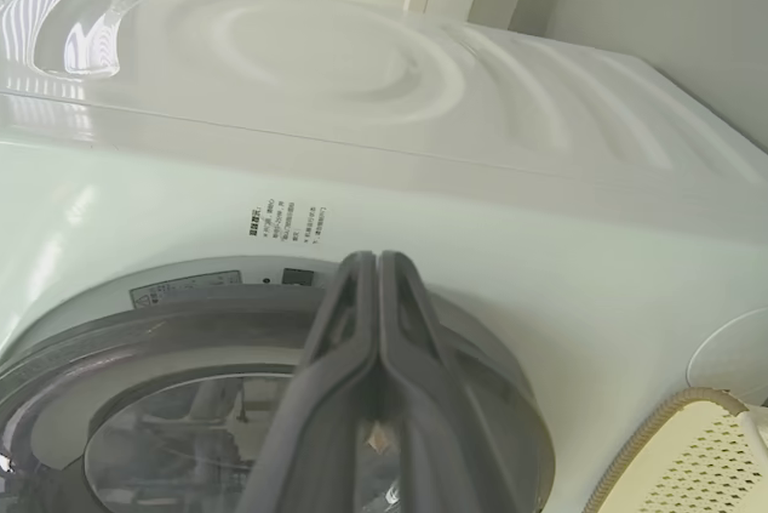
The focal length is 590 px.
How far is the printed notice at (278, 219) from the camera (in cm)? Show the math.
True size: about 4.6 cm
Edges: (249, 216), (325, 226)
Apparent size = sqrt((325 - 249)^2 + (226 - 216)^2) = 77 px
Distance = focal length * true size / apparent size = 590 * 4.6 / 77 = 35.2 cm
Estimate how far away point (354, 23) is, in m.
0.600
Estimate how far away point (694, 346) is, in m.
0.452
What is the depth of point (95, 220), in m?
0.352
